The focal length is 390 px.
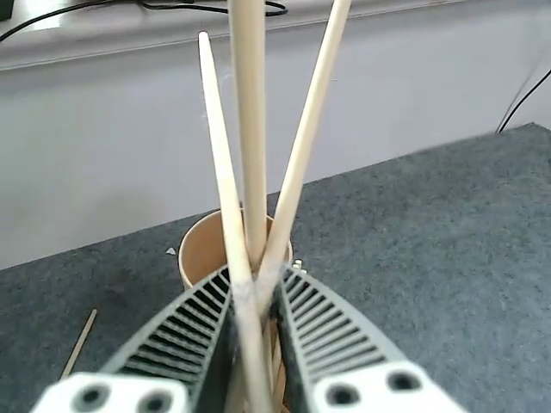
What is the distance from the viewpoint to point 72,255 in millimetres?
468

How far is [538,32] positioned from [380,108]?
0.829 feet

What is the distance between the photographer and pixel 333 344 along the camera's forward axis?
90mm

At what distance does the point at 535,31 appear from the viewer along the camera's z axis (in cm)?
53.5

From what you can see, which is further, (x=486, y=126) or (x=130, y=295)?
(x=486, y=126)

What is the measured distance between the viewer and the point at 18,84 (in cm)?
33.2

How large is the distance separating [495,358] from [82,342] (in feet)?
1.378

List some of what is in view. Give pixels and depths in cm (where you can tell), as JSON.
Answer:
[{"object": "plain pale wall", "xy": [431, 77], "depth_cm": 51.7}, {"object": "thin black cable", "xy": [523, 100]}, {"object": "cup", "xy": [202, 251], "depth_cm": 29.3}]

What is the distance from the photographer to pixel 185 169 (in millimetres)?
460

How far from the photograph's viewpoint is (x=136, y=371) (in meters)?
0.082

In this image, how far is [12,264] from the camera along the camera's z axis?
45.4 cm

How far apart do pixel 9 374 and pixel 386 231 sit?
1.453 feet

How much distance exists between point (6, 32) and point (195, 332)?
0.310 m

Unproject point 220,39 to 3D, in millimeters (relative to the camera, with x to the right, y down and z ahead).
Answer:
(-51, -153, 359)

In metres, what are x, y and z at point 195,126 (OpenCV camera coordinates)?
(-0.088, -0.087, 0.425)

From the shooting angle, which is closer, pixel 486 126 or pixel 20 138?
pixel 20 138

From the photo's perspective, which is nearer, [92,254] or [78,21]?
[78,21]

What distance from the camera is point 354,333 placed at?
92 mm
